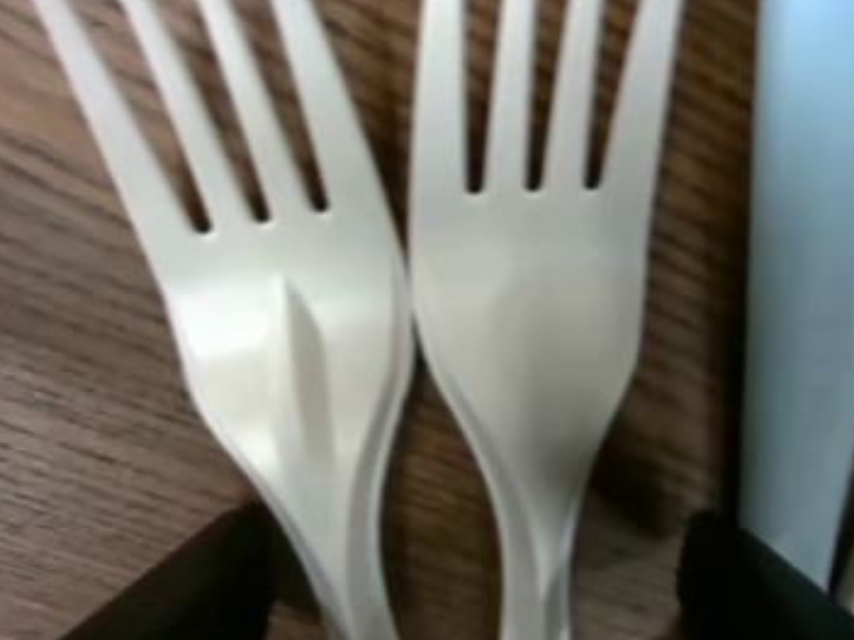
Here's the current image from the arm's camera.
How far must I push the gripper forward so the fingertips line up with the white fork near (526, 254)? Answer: 0.4 inches
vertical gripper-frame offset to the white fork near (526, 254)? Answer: up: 1.3 inches
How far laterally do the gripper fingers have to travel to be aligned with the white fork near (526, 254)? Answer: right: 0.2 inches
